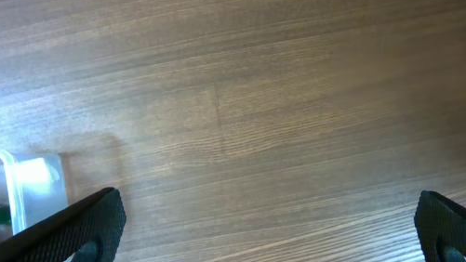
How far to the side of the end effector does the container at (18, 202) lie?
a. left: 9.9 in b. right: 9.9 in

a

What is the forward (approach-axis) distance from the jaw tips to the container at (18, 202)?
a. 24.6 in b. 2.9 in c. 12.1 in d. 5.9 in

d

